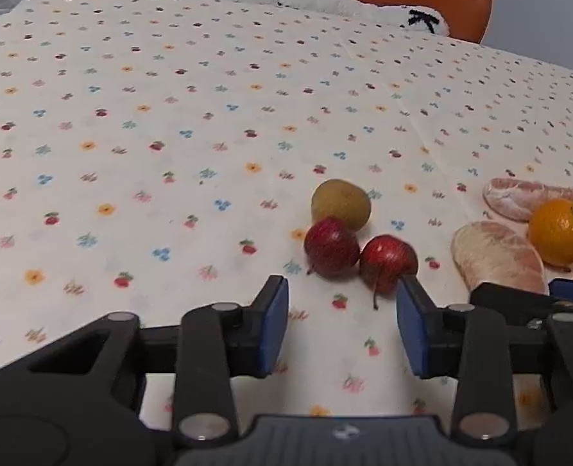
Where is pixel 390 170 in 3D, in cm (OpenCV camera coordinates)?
(6.1, -3.6, 27.4)

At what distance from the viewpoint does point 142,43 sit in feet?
1.068

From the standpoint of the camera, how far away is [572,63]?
3.660 feet

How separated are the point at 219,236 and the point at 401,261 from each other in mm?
80

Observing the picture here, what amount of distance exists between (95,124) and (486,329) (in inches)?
8.98

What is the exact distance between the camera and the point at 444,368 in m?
0.104

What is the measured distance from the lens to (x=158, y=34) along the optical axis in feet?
1.116

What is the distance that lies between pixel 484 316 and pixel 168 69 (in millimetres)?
272

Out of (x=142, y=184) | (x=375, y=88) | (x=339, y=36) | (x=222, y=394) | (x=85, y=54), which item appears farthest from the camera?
(x=339, y=36)

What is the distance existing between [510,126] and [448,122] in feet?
0.209

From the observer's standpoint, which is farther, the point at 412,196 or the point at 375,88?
the point at 375,88

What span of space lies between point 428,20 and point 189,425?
0.709 metres

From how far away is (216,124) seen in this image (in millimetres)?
270

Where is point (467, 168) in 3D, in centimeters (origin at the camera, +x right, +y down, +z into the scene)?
(11.7, -4.1, 29.2)

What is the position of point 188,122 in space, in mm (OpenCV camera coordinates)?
(-57, -62, 265)

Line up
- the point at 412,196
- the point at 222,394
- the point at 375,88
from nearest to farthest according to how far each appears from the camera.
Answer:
the point at 222,394, the point at 412,196, the point at 375,88

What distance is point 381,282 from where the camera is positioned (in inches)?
7.74

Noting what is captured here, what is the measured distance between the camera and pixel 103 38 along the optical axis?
319 millimetres

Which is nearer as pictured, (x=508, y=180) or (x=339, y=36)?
(x=508, y=180)

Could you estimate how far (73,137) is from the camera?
0.774 feet

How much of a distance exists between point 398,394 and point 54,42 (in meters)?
0.320

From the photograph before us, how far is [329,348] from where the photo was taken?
18.2 cm

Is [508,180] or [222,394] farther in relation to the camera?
[508,180]
